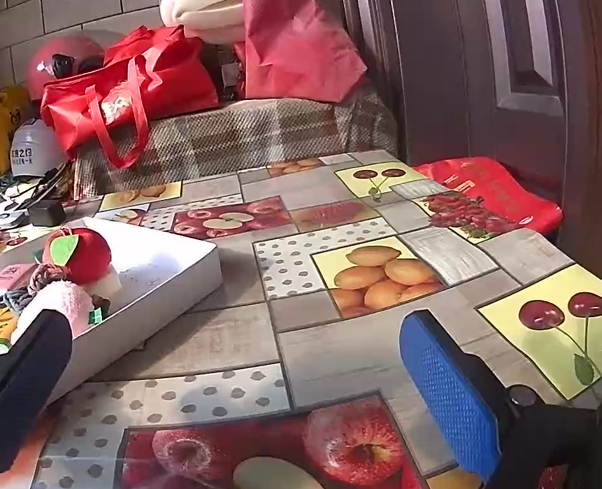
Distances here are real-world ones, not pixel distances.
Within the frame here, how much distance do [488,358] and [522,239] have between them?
0.174m

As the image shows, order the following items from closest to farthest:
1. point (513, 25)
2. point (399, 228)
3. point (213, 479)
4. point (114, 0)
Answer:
point (213, 479)
point (399, 228)
point (513, 25)
point (114, 0)

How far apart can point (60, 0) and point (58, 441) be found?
1.244m

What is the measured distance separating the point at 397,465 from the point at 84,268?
299 mm

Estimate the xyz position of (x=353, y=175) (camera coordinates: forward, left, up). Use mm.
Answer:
(627, -86, 109)

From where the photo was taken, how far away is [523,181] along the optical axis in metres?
0.703

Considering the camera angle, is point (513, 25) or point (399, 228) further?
point (513, 25)

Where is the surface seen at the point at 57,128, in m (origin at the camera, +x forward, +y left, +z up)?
(0.744, 0.552, 0.258)

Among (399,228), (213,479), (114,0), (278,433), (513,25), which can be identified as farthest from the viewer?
(114,0)

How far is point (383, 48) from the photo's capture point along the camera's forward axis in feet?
2.710

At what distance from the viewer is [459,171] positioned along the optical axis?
799 mm

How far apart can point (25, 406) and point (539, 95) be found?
790 mm

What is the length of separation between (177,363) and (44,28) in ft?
3.908

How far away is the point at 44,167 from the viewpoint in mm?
839

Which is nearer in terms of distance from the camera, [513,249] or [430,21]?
[513,249]

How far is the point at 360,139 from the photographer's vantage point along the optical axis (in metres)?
0.808

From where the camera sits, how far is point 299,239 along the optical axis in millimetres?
451

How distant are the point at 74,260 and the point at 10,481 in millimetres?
207

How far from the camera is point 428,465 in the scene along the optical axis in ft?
0.581

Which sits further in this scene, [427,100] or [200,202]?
[427,100]

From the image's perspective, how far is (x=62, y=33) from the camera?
0.912 m

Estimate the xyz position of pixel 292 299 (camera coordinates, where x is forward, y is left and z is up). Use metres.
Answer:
(0.347, 0.007, -0.049)

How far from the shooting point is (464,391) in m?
0.081
